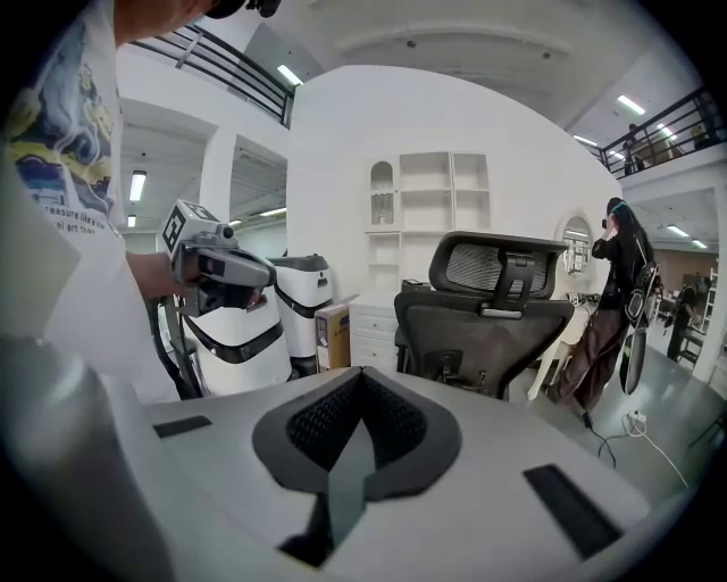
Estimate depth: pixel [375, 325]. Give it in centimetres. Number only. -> 104.1
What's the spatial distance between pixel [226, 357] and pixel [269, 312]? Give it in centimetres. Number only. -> 33.9
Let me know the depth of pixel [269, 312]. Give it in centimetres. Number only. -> 90.5
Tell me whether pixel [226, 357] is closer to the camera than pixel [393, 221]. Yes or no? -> yes
